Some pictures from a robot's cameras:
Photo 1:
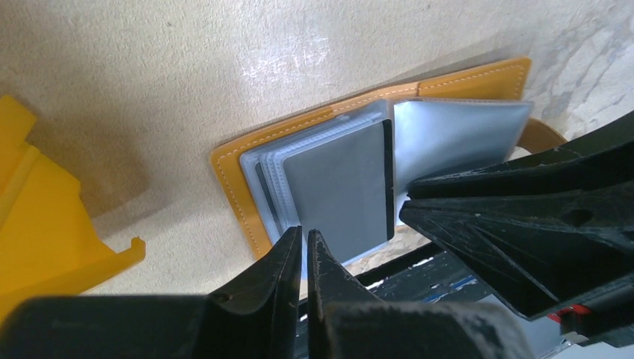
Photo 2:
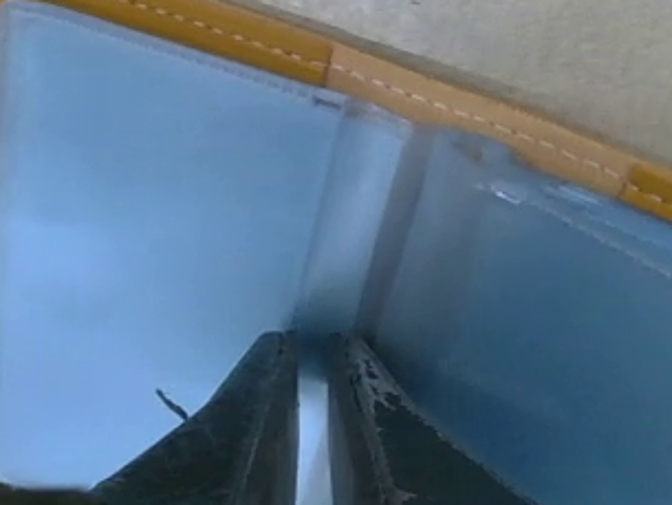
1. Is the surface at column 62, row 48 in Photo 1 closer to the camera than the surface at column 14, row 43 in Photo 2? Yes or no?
yes
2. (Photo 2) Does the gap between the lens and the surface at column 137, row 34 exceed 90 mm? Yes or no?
yes
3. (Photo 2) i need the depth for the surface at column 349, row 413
~110 mm
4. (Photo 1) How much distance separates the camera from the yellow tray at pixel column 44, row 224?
~85 mm
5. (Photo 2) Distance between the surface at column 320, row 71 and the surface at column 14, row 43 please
~50 mm
